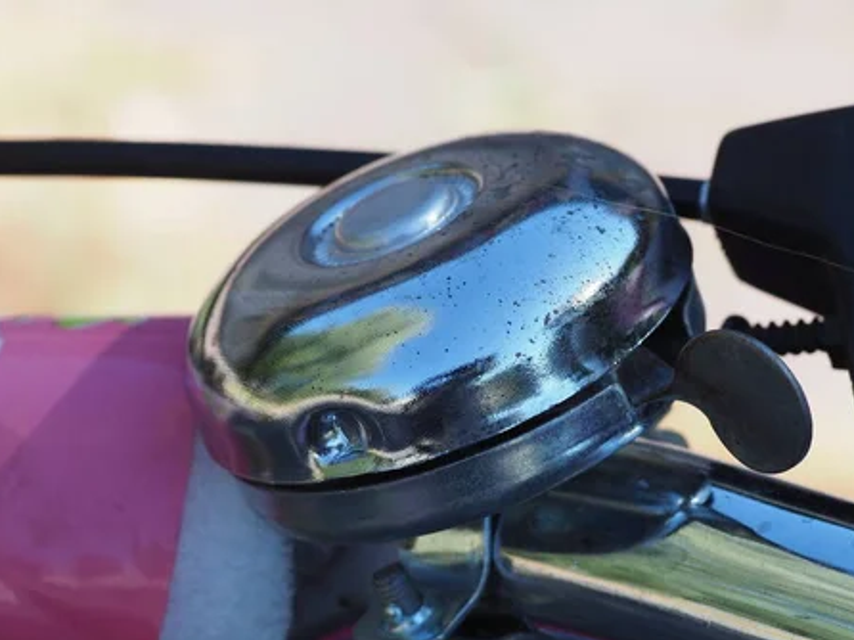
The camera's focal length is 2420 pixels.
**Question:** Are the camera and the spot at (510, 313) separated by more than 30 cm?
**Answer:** Nope

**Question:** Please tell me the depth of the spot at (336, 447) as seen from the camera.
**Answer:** 24.7 cm

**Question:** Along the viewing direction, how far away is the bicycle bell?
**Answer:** 24.1 cm

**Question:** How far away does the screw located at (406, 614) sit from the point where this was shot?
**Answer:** 26.6 cm

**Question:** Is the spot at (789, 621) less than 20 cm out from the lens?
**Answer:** Nope

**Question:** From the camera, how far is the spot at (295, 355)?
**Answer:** 24.7 cm

